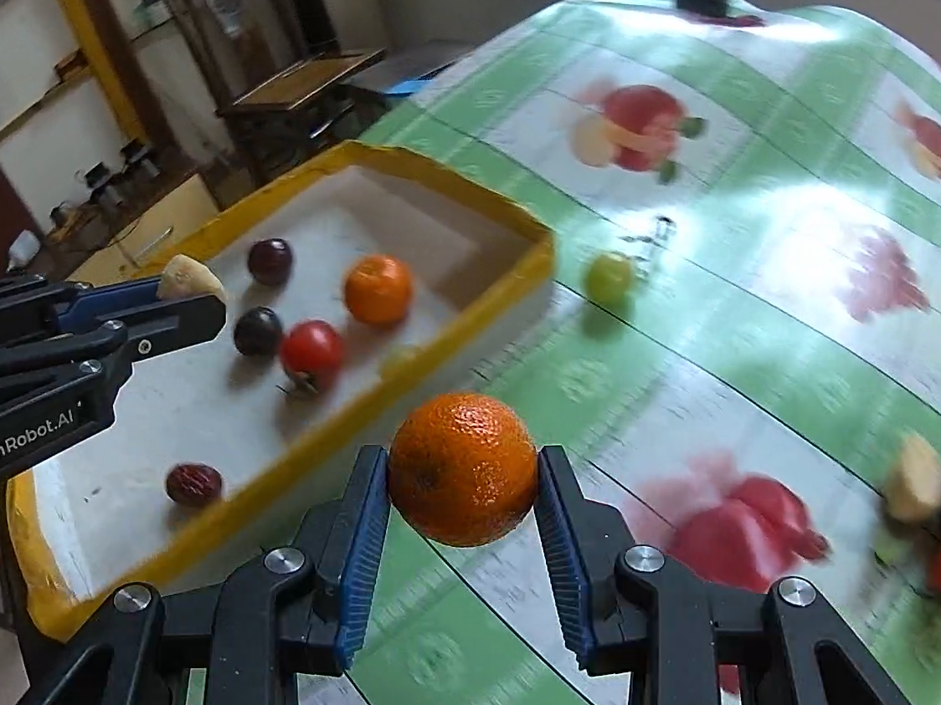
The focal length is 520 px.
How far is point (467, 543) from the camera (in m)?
0.11
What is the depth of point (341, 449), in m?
0.19
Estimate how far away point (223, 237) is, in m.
0.31
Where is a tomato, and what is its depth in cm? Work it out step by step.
Position in the image: (311, 350)
Opposite edges: (290, 378), (337, 331)
Apparent size = sqrt((337 - 290)^2 + (378 - 331)^2) = 66 px
Real size ≈ 3.1 cm
Distance from the camera = focal length * real size / apparent size = 520 * 3.1 / 66 = 24.4 cm
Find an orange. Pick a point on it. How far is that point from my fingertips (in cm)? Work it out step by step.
Where the fingertips would meet: pixel (455, 473), depth ≈ 12.9 cm
Orange: pixel (464, 456), depth ≈ 10.5 cm
Forward = object depth - fingertip depth = 10.5 - 12.9 = -2.4 cm
Right of the fingertips ≈ 0.2 cm
Down from the fingertips ≈ -1.1 cm
Straight-line distance = sqrt(forward^2 + right^2 + down^2) = sqrt((-2.4)^2 + 0.2^2 + (-1.1)^2) = 2.6 cm
